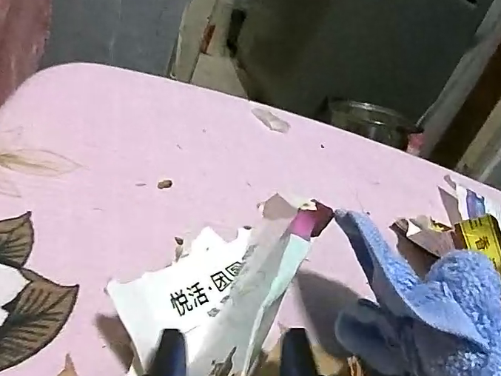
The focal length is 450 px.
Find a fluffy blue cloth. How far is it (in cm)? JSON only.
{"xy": [449, 334], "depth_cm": 12.7}
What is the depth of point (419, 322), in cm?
13.0
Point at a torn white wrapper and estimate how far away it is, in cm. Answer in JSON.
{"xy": [220, 314], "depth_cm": 14.3}
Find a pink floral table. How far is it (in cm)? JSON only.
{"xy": [92, 142], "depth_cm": 20.9}
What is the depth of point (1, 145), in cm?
18.3
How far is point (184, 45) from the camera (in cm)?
67.0
